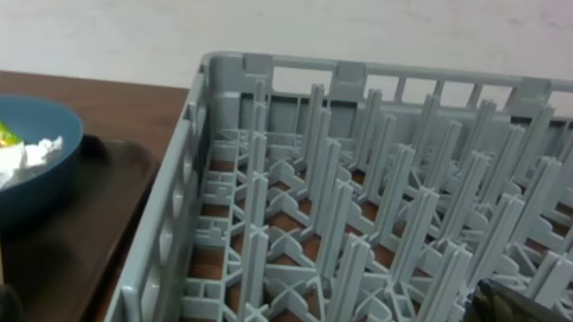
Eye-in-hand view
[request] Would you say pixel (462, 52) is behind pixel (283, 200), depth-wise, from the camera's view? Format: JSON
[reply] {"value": true}
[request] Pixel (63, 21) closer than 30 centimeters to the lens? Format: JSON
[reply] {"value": false}
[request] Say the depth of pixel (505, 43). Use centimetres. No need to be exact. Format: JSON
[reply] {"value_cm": 59}
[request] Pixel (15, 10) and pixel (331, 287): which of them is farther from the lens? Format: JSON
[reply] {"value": "pixel (15, 10)"}
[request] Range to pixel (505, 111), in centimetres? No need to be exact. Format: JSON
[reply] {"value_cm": 50}
